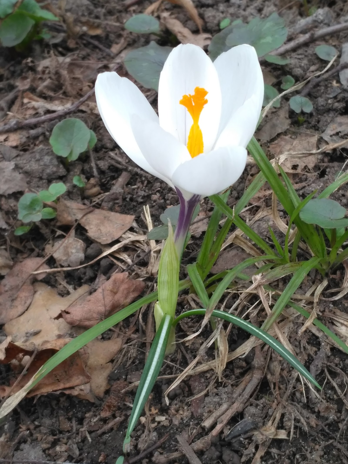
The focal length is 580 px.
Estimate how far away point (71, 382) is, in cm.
22.9
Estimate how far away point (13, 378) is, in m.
0.234
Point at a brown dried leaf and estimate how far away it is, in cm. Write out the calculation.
Position in the image: (103, 301)
Endpoints: (67, 322), (141, 280)
Size in pixels = sqrt((141 - 67)^2 + (322 - 280)^2) = 85 px
True size ≈ 3.7 cm
Depth = focal length * true size / size in pixels = 580 * 3.7 / 85 = 25.2 cm
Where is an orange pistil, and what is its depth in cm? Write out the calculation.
Position in the image: (195, 113)
Endpoints: (193, 157), (197, 86)
Size in pixels = sqrt((197 - 193)^2 + (157 - 86)^2) = 71 px
True size ≈ 2.5 cm
Depth = focal length * true size / size in pixels = 580 * 2.5 / 71 = 20.4 cm
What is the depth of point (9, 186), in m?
0.290
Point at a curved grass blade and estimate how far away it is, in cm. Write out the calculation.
Position in the image: (259, 336)
Endpoints: (192, 309), (320, 387)
Size in pixels = sqrt((320 - 192)^2 + (387 - 309)^2) = 150 px
True size ≈ 5.1 cm
Depth = focal length * true size / size in pixels = 580 * 5.1 / 150 = 19.7 cm
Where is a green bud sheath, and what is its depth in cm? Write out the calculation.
Position in the image: (168, 277)
Endpoints: (157, 325), (169, 222)
Size in pixels = sqrt((169 - 157)^2 + (325 - 222)^2) = 104 px
True size ≈ 3.8 cm
Depth = focal length * true size / size in pixels = 580 * 3.8 / 104 = 21.2 cm
